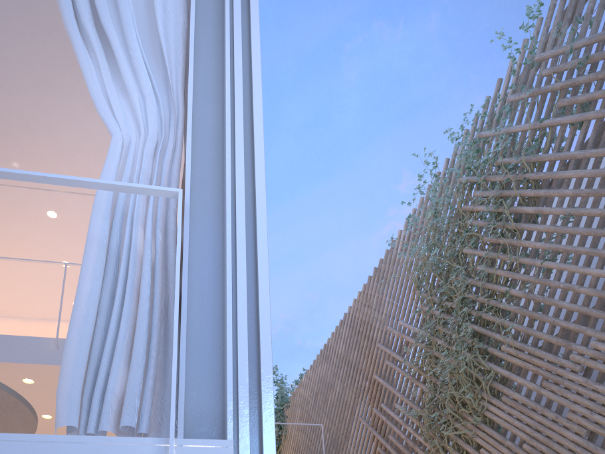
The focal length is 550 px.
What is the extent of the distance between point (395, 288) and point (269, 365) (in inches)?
142

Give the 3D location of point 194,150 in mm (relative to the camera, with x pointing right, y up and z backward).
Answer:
(-236, 152, -1350)

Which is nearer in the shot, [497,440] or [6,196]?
[497,440]

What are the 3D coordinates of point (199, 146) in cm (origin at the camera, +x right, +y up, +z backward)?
(-23, 16, -136)

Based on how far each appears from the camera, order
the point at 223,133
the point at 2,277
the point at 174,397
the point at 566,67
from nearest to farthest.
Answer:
the point at 174,397
the point at 223,133
the point at 566,67
the point at 2,277

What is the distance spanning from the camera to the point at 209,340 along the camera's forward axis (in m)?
1.03

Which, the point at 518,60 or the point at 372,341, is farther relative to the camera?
the point at 372,341

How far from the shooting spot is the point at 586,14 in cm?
318

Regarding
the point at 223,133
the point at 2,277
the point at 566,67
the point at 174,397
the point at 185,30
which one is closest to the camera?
the point at 174,397

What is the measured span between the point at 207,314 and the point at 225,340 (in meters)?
0.10

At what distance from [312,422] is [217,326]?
16.2 ft

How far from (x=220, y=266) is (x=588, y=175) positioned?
2.14 m

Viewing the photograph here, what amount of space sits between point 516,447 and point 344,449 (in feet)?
7.79

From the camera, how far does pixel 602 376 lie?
2315 millimetres

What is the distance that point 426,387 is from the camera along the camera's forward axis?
11.5ft

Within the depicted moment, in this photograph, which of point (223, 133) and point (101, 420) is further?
point (223, 133)

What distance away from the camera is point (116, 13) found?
5.55ft

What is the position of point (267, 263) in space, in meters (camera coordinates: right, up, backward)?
(-0.07, -0.07, -1.09)

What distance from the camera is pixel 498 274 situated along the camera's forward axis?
313 cm

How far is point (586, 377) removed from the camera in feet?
7.84

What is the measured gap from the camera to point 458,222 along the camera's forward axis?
3.65 m

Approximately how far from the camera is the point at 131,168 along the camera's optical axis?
1.36 meters

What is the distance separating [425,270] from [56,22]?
2427 mm
